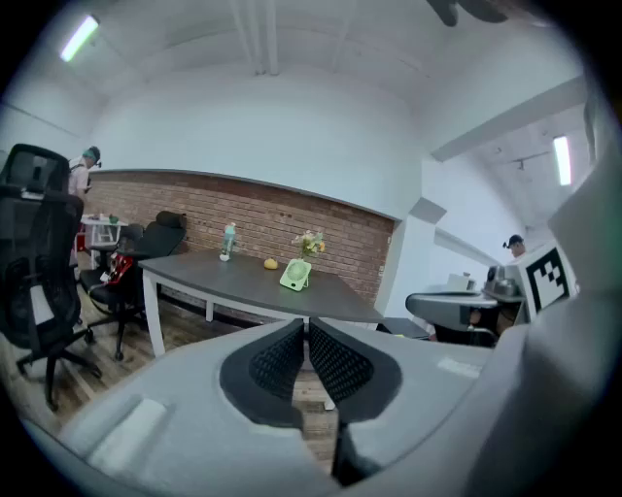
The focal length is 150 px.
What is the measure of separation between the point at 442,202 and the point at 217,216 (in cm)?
221.1

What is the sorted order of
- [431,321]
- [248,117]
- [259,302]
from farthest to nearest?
1. [248,117]
2. [259,302]
3. [431,321]

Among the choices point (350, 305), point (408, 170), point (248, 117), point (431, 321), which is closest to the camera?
point (431, 321)

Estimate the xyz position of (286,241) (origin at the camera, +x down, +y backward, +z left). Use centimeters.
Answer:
(-5.0, -134.3, 22.0)

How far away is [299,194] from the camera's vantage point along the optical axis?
1328mm

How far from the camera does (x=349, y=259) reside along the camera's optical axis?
4.658 ft

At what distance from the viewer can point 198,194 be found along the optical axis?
1.213 meters

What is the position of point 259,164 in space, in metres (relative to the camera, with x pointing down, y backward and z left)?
(-0.713, -1.140, 0.433)

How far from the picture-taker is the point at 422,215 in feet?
4.146

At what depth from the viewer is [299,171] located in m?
1.181

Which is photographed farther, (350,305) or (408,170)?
(408,170)

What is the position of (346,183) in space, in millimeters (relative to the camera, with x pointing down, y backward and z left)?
(-561, -1231, -325)

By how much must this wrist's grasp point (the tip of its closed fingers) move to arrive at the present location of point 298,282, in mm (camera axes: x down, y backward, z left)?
(140, -650, 67)

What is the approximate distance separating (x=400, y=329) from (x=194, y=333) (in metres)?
1.835

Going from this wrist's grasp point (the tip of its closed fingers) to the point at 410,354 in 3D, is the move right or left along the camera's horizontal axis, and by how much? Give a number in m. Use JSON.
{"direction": "right", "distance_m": 0.038}

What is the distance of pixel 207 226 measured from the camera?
1247mm

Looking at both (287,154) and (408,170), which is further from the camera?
(408,170)

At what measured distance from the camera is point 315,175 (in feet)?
3.928

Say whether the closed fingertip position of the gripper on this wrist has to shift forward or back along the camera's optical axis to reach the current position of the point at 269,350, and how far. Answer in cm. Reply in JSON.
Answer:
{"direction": "back", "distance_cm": 4.3}

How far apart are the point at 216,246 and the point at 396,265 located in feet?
5.743

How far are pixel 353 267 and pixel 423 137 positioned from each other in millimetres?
1733

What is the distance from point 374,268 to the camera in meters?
1.458

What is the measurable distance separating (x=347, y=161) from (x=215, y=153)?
4.021ft

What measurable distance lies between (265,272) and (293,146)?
3.619 feet

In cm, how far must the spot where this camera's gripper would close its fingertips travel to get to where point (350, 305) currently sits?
66.9

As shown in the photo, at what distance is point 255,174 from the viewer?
1.142 m

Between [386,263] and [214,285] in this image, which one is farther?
[386,263]
